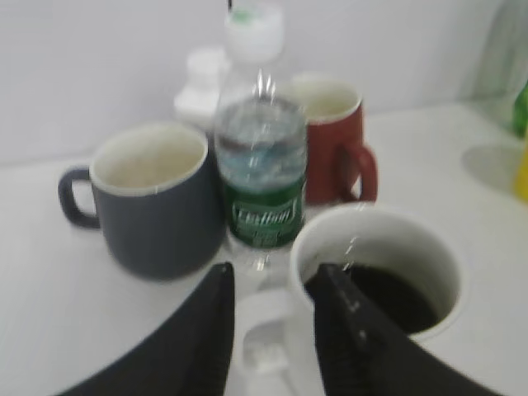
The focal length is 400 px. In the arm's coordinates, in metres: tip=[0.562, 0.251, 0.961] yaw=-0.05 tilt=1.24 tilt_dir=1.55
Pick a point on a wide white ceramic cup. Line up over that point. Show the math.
Wide white ceramic cup: at (367, 233)
Going straight down, the gripper lands: below the picture
Gap right in the picture ~ 0.052 m
Gap up in the picture ~ 0.090 m
Picture right, in the arm's axes = (cos(yaw), sin(yaw)) = (cos(-0.05), sin(-0.05)) = (0.999, -0.050)
Picture up, in the arm's axes = (-sin(yaw), cos(yaw)) = (0.050, 0.999)
Move = gap right * picture right + gap up * picture up = 0.052 * (0.999, -0.050) + 0.090 * (0.050, 0.999) = (0.056, 0.087) m
New position = tip + move = (0.562, 0.251) + (0.056, 0.087) = (0.618, 0.338) m
Distance to move = sqrt(0.056**2 + 0.087**2) = 0.103 m
Already lined up (within 0.02 m)? 0.103 >= 0.02, so no
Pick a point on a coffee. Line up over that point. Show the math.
Coffee: at (394, 296)
Going straight down, the gripper lands: below the picture
Gap right in the picture ~ 0.063 m
Gap up in the picture ~ 0.060 m
Picture right, in the arm's axes = (cos(yaw), sin(yaw)) = (cos(-0.05), sin(-0.05)) = (0.999, -0.050)
Picture up, in the arm's axes = (-sin(yaw), cos(yaw)) = (0.050, 0.999)
Move = gap right * picture right + gap up * picture up = 0.063 * (0.999, -0.050) + 0.060 * (0.050, 0.999) = (0.066, 0.057) m
New position = tip + move = (0.562, 0.251) + (0.066, 0.057) = (0.628, 0.308) m
Distance to move = sqrt(0.066**2 + 0.057**2) = 0.087 m
Already lined up (within 0.02 m)? 0.087 >= 0.02, so no
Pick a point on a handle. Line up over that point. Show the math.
Handle: at (81, 219)
Going straight down, the gripper lands: below the picture
Gap right in the picture ~ -0.152 m
Gap up in the picture ~ 0.151 m
Picture right, in the arm's axes = (cos(yaw), sin(yaw)) = (cos(-0.05), sin(-0.05)) = (0.999, -0.050)
Picture up, in the arm's axes = (-sin(yaw), cos(yaw)) = (0.050, 0.999)
Move = gap right * picture right + gap up * picture up = -0.152 * (0.999, -0.050) + 0.151 * (0.050, 0.999) = (-0.144, 0.158) m
New position = tip + move = (0.562, 0.251) + (-0.144, 0.158) = (0.418, 0.409) m
Distance to move = sqrt((-0.144)**2 + 0.158**2) = 0.214 m
Already lined up (within 0.02 m)? 0.214 >= 0.02, so no
